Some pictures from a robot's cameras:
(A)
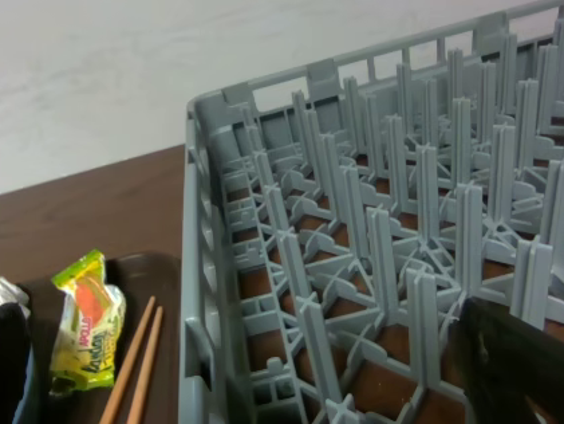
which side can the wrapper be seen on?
left

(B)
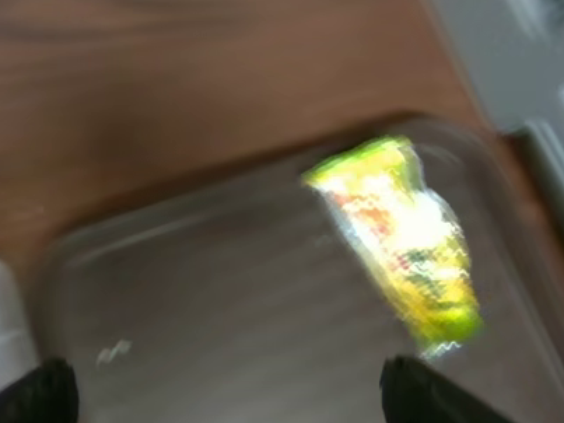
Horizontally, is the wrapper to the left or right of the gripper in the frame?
right

